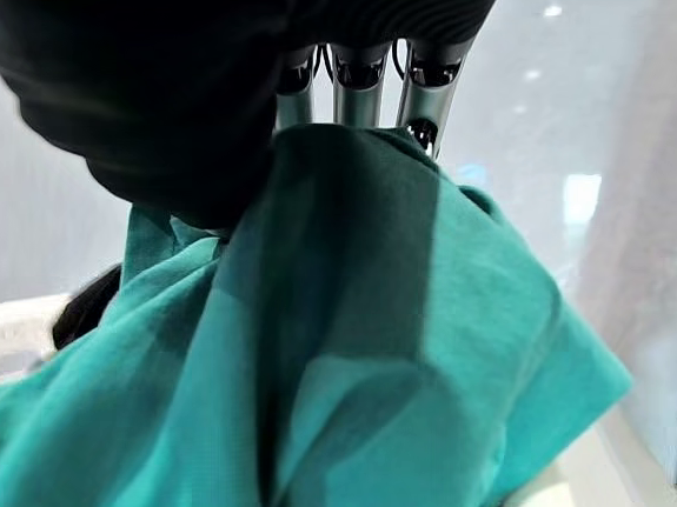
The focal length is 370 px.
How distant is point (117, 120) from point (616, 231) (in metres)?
0.584

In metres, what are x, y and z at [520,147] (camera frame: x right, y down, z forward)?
(0.245, -0.141, 0.519)

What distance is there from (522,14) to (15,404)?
0.586 m

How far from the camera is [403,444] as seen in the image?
5.6cm

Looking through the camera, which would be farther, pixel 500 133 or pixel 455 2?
pixel 500 133

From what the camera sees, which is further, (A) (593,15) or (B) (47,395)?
(A) (593,15)

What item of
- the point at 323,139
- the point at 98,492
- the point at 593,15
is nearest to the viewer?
the point at 98,492

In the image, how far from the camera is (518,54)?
488 mm

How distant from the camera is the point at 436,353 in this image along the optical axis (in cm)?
6.1

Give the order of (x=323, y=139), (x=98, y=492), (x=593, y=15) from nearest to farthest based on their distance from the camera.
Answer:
(x=98, y=492) → (x=323, y=139) → (x=593, y=15)

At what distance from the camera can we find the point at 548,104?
1.640 ft

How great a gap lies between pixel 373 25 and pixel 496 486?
90 mm

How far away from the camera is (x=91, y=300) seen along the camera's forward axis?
113 mm

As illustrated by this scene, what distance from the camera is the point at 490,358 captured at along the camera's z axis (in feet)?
0.204

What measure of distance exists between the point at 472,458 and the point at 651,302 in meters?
0.553

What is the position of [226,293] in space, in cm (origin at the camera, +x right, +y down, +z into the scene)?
(-2.0, 0.7, 6.4)

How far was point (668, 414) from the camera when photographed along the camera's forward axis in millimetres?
449

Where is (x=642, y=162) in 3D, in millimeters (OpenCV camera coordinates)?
(380, -113, 486)

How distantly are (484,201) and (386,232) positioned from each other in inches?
1.15

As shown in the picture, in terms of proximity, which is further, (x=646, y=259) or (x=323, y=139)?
(x=646, y=259)

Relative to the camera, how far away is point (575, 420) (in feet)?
0.231

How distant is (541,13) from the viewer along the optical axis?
47.1 centimetres
